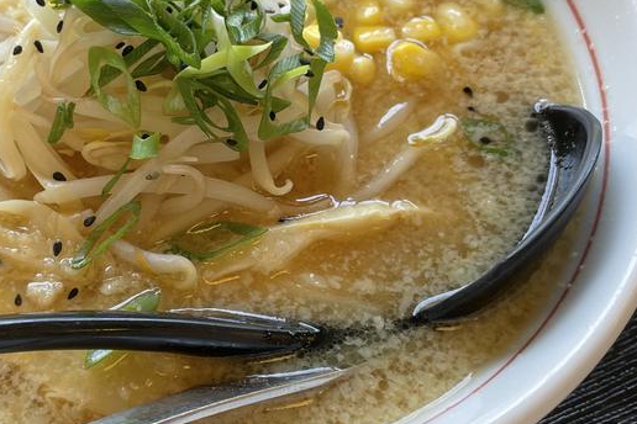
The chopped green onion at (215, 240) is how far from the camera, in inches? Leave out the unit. 14
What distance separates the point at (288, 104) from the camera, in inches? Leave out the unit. 14
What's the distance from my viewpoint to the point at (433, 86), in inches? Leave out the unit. 15
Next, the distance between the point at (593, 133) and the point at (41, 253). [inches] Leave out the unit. 5
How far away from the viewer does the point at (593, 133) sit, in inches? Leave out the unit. 14
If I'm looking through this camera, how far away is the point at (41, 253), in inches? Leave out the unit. 14
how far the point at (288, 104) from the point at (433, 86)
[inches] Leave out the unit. 2
